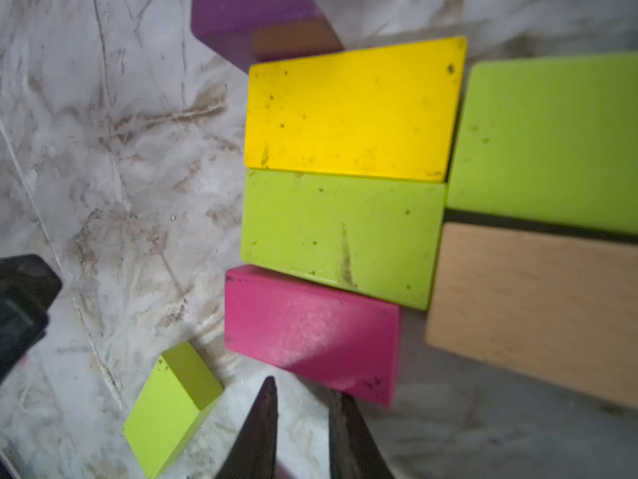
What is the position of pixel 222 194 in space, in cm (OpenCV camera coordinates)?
(-4.1, -1.8, 11.1)

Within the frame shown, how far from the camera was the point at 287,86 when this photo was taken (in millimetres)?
78

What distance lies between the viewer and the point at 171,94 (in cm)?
11.7

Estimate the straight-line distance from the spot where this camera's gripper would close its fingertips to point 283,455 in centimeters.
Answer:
3.7

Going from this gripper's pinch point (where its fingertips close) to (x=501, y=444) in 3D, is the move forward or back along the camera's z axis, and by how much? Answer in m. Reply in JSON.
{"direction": "back", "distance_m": 0.017}

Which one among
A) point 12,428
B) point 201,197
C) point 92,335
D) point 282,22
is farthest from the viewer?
point 12,428

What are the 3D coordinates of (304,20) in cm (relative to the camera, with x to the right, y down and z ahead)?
(-0.4, -4.6, 6.0)

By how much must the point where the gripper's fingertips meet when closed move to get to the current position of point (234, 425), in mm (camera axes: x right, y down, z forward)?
(-34, 29, 25)

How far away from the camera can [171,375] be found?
112mm

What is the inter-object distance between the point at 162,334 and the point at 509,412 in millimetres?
146

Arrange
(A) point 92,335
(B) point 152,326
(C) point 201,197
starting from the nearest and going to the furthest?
1. (C) point 201,197
2. (B) point 152,326
3. (A) point 92,335

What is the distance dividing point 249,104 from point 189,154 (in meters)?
0.049

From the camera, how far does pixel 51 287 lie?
9.1cm

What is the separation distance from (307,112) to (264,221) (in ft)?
0.108

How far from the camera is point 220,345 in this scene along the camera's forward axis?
11.9 centimetres

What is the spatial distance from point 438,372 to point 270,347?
52mm

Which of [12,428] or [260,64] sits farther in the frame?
[12,428]

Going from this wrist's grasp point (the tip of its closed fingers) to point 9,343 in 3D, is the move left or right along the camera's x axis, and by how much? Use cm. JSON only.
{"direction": "left", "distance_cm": 7.5}

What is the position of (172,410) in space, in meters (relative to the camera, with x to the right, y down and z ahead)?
(-0.065, 0.070, 0.114)

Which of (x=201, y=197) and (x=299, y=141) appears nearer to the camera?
(x=299, y=141)

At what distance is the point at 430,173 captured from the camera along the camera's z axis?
0.213 feet

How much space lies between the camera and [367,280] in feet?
0.241

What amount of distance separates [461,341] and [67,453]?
0.294 m

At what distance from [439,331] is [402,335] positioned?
0.020 meters

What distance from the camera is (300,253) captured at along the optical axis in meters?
0.081

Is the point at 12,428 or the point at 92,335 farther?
the point at 12,428

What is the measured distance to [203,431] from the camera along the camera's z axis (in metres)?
0.129
